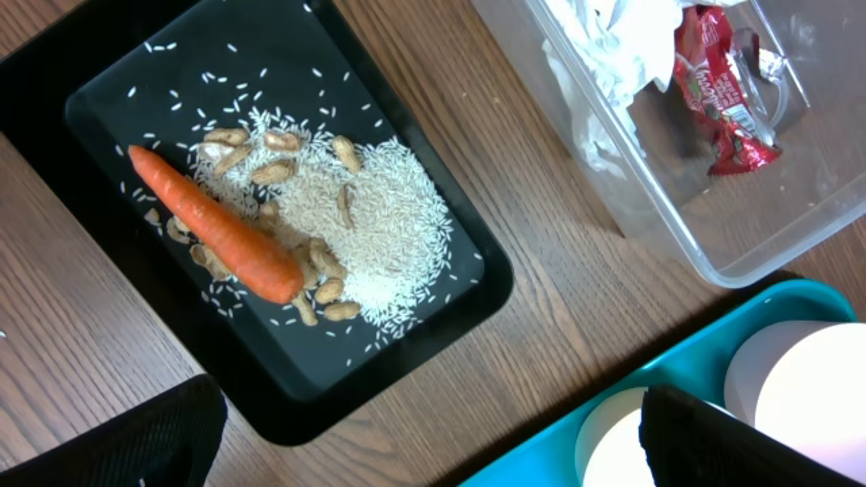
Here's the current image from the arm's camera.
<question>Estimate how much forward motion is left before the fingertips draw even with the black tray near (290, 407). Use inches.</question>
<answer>6.0 inches.</answer>
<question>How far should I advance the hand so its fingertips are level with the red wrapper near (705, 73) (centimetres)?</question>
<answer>20.1 centimetres.</answer>
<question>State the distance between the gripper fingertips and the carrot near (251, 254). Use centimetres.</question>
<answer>20.2 centimetres.</answer>
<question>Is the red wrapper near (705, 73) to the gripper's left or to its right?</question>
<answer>Right.</answer>
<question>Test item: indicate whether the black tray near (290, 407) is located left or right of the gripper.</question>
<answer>Left.</answer>
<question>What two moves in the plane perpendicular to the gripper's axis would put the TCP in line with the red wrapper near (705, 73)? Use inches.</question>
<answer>Right by 6.2 inches, up by 2.0 inches.</answer>
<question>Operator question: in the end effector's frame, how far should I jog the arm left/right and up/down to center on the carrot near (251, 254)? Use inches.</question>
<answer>Left by 4.3 inches, down by 1.9 inches.</answer>
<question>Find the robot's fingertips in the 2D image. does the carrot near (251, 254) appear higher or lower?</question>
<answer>Higher.</answer>
